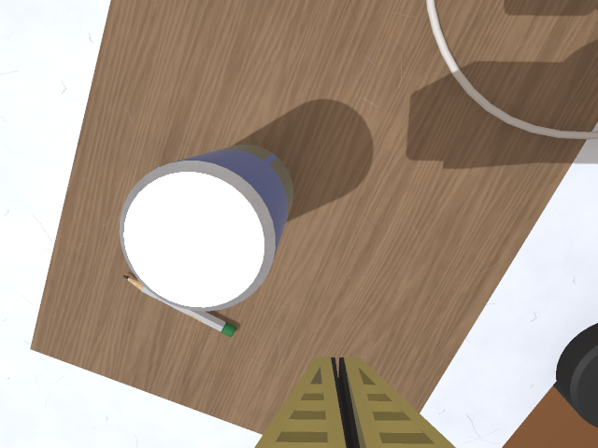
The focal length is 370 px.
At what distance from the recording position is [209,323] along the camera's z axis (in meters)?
0.289

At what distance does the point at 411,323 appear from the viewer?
0.950 ft

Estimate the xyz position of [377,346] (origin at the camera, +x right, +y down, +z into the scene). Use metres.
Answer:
(0.063, 0.099, 0.297)

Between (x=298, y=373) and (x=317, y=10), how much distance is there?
27.0cm

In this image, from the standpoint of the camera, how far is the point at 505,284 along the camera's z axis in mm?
278

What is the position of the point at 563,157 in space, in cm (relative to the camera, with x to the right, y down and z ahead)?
(18.0, -4.5, 25.1)

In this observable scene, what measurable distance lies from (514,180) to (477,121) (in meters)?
0.049

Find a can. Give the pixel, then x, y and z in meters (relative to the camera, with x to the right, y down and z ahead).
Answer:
(207, 226), at (-0.037, 0.001, 0.148)

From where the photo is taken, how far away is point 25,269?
0.965 feet

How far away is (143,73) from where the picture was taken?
0.822ft

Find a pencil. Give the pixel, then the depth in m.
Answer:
[198,315], 0.287 m

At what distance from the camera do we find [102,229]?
28.2 centimetres

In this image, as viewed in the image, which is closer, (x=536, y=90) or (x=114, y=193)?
(x=536, y=90)

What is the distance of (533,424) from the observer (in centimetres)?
122.1

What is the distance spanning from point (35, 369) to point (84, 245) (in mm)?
129

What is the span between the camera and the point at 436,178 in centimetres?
25.9

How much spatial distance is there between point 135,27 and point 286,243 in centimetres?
17.7

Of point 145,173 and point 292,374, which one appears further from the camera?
point 292,374

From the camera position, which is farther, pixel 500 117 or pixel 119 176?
pixel 119 176
